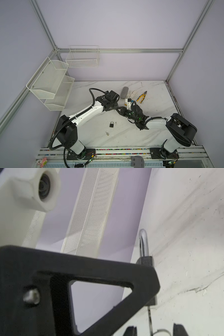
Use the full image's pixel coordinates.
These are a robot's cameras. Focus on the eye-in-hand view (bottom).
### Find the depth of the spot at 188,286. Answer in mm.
271 mm

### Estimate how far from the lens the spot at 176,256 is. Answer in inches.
13.0 in

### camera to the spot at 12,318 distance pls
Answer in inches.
3.3 in

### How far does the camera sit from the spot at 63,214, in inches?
24.2 in

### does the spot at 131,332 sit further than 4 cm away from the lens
Yes

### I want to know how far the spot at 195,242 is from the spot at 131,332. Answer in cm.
24.1 cm

